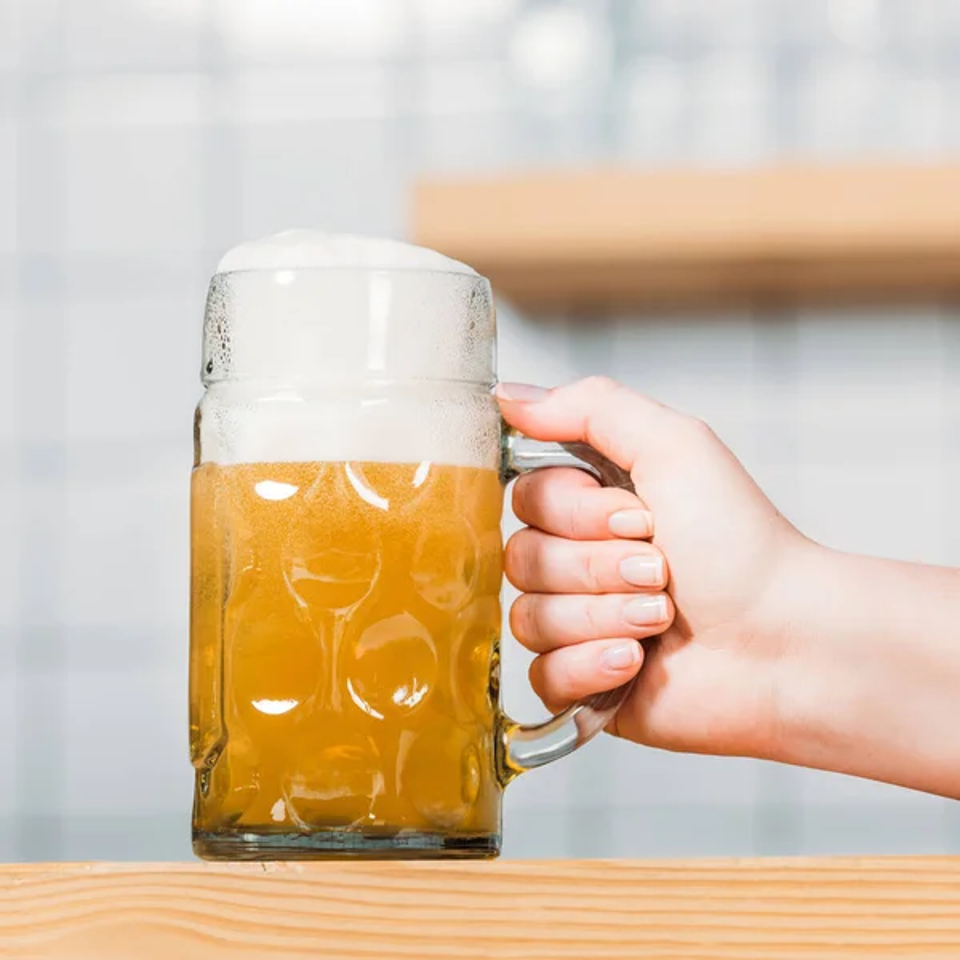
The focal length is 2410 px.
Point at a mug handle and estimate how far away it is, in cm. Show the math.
Pixel: (586, 709)
Edges: (551, 760), (560, 444)
Span in the image = √((560 − 551)² + (760 − 444)²) = 316 px
Real span ≈ 10.7 cm
Distance = focal length × real span / span in the image = 2410 × 10.7 / 316 = 81.6 cm
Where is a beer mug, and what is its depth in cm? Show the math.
Pixel: (354, 557)
Edges: (344, 240), (364, 855)
Span in the image = √((364 − 344)² + (855 − 240)²) = 615 px
Real span ≈ 19.8 cm
Distance = focal length × real span / span in the image = 2410 × 19.8 / 615 = 77.6 cm
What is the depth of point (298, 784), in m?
0.761
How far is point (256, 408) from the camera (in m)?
0.789
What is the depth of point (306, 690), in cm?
76.1
